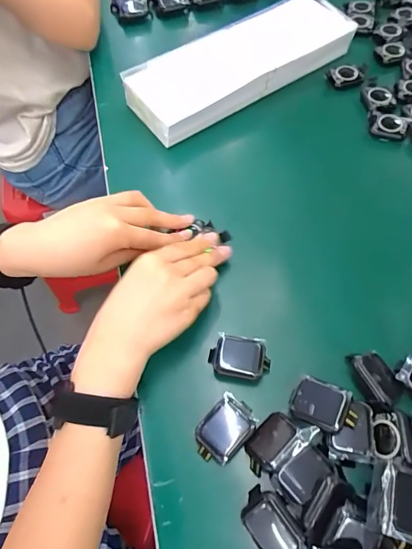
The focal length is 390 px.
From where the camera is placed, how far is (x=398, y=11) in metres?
0.573

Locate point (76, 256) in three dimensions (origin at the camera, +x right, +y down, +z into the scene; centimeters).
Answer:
(-11.7, -1.6, 34.8)

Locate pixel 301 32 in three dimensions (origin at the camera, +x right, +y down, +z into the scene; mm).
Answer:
(131, -333, 531)

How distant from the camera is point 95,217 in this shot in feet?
1.136

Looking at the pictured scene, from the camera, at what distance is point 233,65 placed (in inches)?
21.75

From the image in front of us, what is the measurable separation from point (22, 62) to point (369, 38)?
52.1cm

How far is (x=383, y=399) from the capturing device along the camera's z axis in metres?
0.308

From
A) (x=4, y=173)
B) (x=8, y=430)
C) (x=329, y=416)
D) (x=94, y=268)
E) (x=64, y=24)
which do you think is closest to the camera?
(x=329, y=416)

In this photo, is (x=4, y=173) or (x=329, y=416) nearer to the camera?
(x=329, y=416)

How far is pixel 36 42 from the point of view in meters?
0.610

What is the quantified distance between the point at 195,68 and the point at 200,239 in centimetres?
29.9

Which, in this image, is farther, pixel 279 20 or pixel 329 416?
pixel 279 20

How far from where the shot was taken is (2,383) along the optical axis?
48.5 cm

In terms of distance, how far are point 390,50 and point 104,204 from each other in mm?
456

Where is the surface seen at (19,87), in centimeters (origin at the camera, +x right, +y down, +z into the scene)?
(-28.5, -28.7, 59.3)

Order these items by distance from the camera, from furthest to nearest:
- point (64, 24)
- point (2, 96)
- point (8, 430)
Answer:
point (2, 96) > point (64, 24) > point (8, 430)

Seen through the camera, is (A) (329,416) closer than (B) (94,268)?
Yes

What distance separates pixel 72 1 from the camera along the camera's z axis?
0.511m

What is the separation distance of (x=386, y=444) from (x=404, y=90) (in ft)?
1.397

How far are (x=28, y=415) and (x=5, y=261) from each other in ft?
0.669

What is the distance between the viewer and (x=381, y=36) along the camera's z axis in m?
0.545

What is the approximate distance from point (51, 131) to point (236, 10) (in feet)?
1.214

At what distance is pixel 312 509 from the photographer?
0.909 feet
